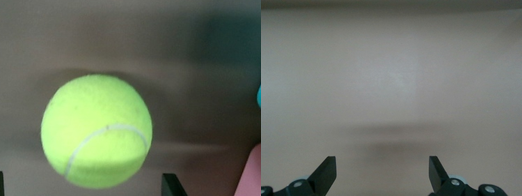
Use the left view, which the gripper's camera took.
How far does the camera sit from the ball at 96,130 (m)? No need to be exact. 0.14 m.
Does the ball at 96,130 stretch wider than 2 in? Yep.
